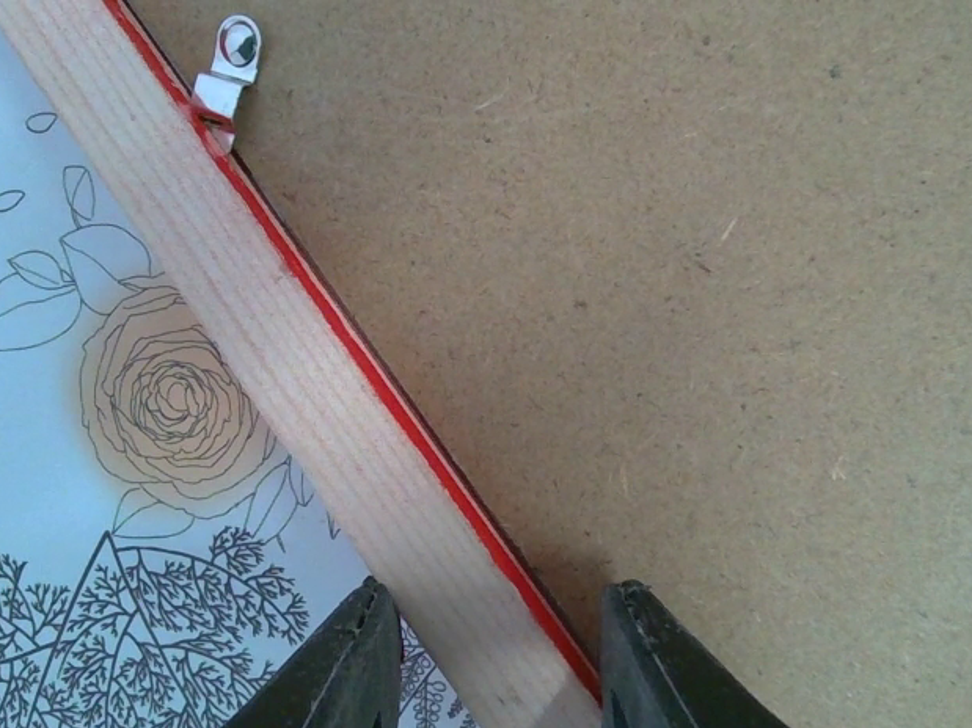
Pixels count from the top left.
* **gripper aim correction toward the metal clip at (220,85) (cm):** 4.7 left, 6.8 up
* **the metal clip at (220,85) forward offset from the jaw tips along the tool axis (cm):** 5.0
